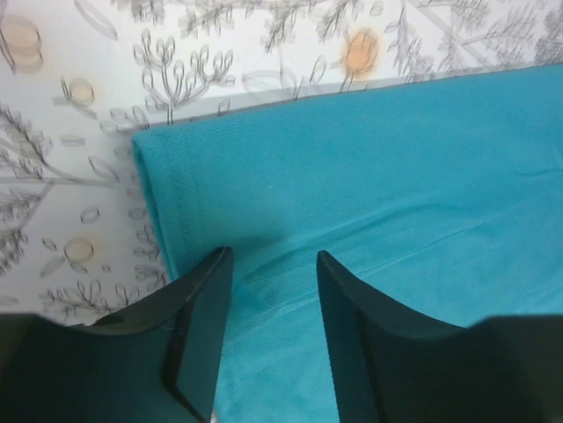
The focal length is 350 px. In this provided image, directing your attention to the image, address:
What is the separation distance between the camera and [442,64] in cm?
18.3

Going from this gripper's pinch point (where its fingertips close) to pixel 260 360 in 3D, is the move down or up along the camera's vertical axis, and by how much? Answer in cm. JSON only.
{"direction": "down", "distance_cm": 5.5}

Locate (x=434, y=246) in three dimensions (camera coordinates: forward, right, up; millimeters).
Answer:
(208, 97, -19)

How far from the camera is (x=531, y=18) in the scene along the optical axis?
207 mm

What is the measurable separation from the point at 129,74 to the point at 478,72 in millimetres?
191

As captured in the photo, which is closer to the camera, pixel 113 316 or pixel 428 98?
pixel 113 316

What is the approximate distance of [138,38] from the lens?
11.3cm

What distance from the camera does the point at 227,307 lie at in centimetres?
14.7

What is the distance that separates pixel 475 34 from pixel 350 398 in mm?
200

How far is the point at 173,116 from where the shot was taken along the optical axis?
0.413 feet

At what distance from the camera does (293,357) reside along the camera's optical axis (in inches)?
7.16

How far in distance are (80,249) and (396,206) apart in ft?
0.49

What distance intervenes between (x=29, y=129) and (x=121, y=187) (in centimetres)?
3.2

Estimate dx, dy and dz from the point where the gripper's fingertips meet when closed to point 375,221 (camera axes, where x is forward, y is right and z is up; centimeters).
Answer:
(2.9, 5.3, 1.4)

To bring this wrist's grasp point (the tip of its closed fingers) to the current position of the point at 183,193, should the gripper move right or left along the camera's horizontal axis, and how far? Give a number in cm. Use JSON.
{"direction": "left", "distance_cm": 3.2}

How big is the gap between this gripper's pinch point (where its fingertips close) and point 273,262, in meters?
0.008

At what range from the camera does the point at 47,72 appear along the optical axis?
0.343 feet

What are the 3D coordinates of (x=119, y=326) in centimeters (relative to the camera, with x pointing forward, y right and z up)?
(6.7, -3.0, -2.2)

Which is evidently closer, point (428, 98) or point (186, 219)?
point (186, 219)

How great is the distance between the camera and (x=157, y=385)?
64 millimetres

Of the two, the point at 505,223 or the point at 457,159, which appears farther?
the point at 505,223

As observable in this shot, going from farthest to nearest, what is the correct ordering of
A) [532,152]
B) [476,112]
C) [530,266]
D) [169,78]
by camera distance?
[530,266], [532,152], [476,112], [169,78]

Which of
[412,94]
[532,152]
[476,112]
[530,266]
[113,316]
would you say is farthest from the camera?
[530,266]

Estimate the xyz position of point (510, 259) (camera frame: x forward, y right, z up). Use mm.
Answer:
(254, 176, -33)

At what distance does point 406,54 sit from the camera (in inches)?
6.66

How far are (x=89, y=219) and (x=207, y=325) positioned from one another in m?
0.06
